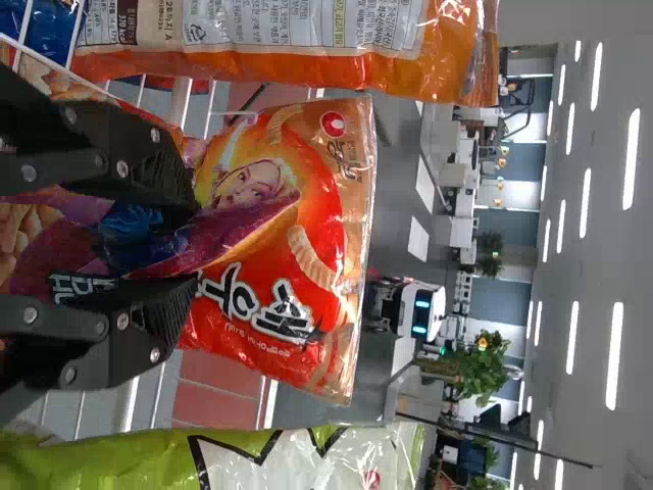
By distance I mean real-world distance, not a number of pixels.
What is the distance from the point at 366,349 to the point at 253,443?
4256mm

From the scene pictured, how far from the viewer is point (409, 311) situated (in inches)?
157.67

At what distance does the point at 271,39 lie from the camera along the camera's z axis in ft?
0.61

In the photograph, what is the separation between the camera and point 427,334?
12.887 feet

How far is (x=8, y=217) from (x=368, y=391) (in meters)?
4.69

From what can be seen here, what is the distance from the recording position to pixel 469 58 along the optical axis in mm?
180

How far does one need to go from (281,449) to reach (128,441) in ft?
0.24

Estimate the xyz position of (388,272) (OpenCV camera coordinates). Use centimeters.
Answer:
(66.8, 34.6, 472.3)

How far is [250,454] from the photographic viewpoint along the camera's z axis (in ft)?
0.63

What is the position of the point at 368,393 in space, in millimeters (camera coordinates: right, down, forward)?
(424, 1702, 4515)

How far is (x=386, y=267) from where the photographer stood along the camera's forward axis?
4.66 m

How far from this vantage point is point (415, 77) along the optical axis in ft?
0.62

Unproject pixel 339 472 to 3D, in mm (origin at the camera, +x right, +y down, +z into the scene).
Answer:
(4, 118, 204)

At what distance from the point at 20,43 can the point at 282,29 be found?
0.13m

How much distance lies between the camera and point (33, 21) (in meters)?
0.20

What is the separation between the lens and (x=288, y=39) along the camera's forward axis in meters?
0.19

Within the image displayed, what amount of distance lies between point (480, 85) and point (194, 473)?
0.22m

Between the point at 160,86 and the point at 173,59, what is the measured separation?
0.244 feet
